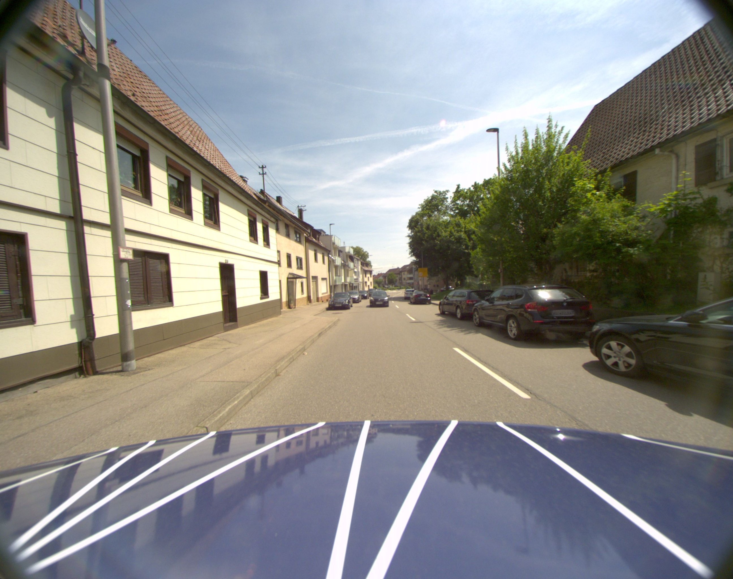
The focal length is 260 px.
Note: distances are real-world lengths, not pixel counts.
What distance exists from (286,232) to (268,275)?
8.22 meters

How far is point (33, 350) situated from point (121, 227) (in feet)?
7.57

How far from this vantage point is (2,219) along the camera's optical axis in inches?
130

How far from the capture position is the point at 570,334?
613cm

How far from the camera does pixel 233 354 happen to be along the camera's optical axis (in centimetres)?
641

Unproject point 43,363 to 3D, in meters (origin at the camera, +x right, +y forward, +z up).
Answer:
(-4.62, 3.67, -1.02)

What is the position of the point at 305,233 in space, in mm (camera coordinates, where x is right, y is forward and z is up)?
(-5718, 23648, 5421)

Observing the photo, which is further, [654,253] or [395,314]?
[395,314]

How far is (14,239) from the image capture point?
11.2 ft

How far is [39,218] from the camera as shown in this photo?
3728 millimetres

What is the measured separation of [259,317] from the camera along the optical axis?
11277mm

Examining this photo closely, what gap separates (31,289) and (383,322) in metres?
11.2

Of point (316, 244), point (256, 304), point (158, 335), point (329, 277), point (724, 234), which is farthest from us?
point (329, 277)

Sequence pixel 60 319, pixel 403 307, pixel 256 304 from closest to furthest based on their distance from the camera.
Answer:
1. pixel 60 319
2. pixel 256 304
3. pixel 403 307

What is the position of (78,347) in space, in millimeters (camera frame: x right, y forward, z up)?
(-4634, 4123, -874)

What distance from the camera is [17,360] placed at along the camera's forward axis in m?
3.40

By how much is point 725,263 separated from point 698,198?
1968 mm

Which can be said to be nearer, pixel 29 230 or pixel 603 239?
pixel 29 230

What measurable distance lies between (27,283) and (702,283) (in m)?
14.3

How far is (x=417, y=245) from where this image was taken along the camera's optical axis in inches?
1495

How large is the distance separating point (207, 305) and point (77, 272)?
357 centimetres

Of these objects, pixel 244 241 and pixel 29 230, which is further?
pixel 244 241

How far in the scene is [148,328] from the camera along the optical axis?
18.0ft
